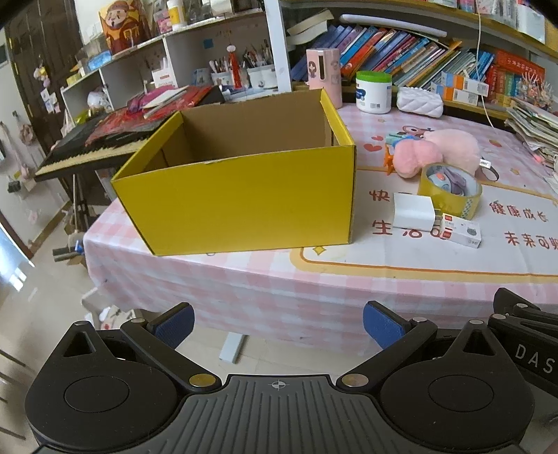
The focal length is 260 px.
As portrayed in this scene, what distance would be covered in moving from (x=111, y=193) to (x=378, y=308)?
1586 mm

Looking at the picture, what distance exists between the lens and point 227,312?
358 mm

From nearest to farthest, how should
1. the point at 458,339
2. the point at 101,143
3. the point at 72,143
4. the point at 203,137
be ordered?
the point at 458,339 → the point at 203,137 → the point at 101,143 → the point at 72,143

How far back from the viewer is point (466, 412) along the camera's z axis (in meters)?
0.039

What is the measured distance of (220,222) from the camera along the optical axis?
0.265m

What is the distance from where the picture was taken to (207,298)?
346 millimetres

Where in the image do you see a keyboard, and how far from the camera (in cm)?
(91, 147), 68.6 cm

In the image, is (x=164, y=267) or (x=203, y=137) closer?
(x=164, y=267)

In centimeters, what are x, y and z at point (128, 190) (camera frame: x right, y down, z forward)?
(-15.3, -5.1, 22.7)

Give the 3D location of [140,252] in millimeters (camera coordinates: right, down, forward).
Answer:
(-190, 16, 318)

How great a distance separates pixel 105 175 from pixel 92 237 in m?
1.160

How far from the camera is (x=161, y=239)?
282 millimetres

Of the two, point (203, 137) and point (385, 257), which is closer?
point (385, 257)

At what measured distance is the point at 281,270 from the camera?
10.57 inches

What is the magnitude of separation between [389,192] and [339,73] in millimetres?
396

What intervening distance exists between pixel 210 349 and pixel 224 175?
0.928 metres

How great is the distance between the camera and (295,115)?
394mm

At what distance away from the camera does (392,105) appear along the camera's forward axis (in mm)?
587
